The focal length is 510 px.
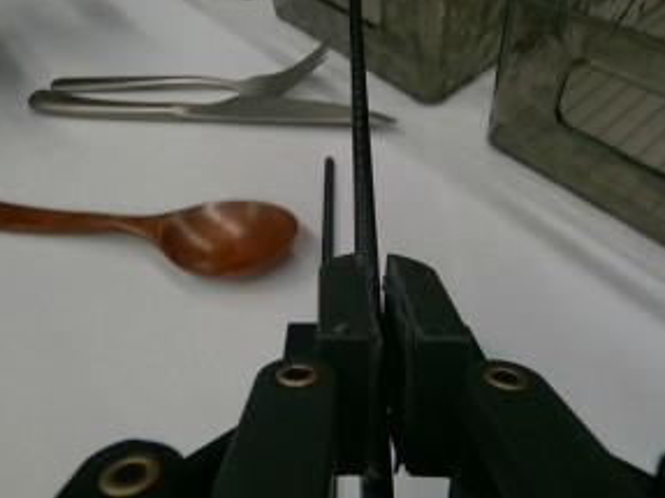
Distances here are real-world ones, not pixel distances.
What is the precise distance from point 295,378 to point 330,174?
0.188 m

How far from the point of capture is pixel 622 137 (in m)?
0.239

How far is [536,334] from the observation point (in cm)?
18.5

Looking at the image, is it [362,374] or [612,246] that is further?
[612,246]

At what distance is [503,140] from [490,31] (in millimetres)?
65

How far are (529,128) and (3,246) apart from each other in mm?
256

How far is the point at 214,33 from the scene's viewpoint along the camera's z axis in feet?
1.121

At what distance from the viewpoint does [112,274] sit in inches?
8.98

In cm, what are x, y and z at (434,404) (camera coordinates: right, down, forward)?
(1.4, 2.2, 7.1)

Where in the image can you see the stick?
[362, 128]

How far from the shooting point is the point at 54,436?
0.605 ft

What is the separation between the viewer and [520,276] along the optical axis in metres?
0.200

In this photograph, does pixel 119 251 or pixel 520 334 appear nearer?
pixel 520 334

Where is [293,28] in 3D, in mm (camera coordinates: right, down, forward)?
(-26, -144, 331)

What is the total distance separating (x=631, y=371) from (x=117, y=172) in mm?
253

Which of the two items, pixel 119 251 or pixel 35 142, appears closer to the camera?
pixel 119 251

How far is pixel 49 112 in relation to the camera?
1.011 feet

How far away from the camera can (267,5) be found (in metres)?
0.355
